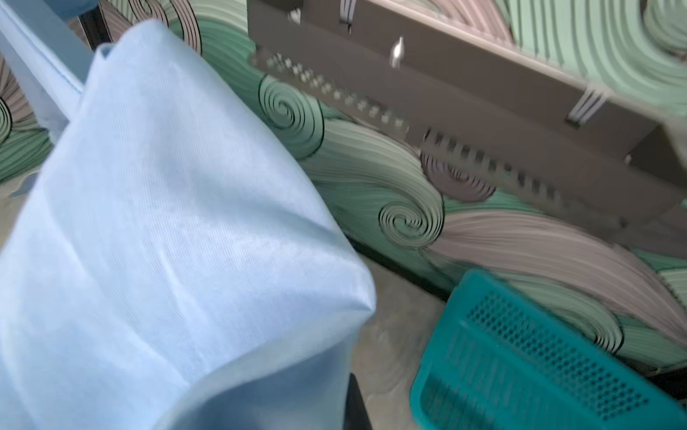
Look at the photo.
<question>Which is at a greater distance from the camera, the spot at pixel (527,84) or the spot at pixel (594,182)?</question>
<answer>spot at pixel (527,84)</answer>
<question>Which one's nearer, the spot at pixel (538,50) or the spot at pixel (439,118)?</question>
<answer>spot at pixel (439,118)</answer>
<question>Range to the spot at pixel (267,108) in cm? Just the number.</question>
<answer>55.7</answer>
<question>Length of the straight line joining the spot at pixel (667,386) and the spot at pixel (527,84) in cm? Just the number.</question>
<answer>53.7</answer>
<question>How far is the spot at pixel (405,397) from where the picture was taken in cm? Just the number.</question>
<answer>45.5</answer>
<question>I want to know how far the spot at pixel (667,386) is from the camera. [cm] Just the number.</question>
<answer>49.1</answer>
